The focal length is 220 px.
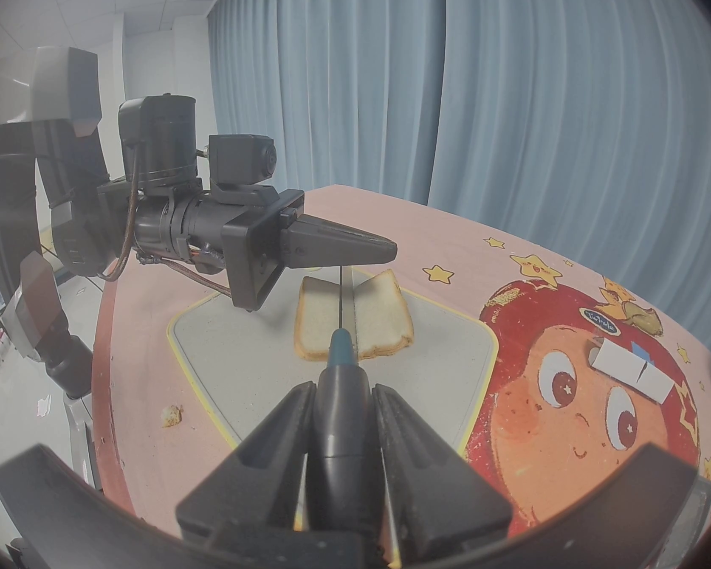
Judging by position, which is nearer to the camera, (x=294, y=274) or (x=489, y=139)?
(x=294, y=274)

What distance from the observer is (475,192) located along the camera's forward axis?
757 mm

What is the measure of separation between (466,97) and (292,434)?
1000 mm

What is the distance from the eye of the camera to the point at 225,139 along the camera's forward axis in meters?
0.100

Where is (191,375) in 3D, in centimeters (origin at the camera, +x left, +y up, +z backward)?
(12.9, -7.4, -14.2)

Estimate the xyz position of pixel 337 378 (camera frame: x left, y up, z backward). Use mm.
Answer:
(7, -36, -82)

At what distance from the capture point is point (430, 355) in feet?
0.537

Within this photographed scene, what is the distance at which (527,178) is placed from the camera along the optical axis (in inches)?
24.66

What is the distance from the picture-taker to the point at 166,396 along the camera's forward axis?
12.5 centimetres

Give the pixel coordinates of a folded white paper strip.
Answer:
(630, 370)

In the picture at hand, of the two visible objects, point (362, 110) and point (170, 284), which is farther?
point (362, 110)

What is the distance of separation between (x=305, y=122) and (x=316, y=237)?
58.42 inches

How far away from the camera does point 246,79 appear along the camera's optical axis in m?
1.334

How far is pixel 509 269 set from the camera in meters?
0.265

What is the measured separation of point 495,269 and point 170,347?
0.375 meters

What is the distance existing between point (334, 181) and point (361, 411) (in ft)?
4.503

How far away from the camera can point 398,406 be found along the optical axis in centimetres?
7.5

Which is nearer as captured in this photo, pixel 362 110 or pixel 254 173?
pixel 254 173
